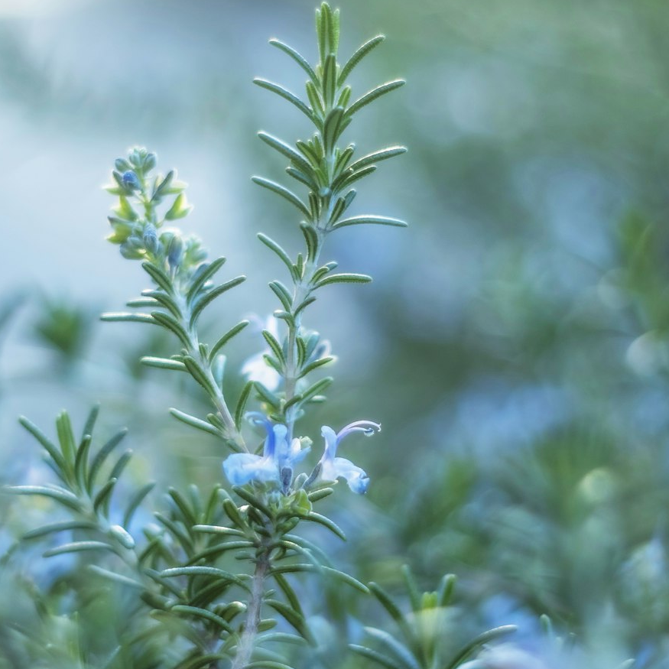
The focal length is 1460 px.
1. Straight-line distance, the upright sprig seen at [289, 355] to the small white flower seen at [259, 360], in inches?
around 1.5 in
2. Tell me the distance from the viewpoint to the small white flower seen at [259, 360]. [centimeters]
around 34.2 cm
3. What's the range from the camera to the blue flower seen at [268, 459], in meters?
around 0.300 m
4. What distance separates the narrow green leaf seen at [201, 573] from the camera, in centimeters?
around 30.4 cm
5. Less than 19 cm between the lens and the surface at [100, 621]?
no
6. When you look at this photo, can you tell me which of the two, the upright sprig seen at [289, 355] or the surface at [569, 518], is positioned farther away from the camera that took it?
the surface at [569, 518]
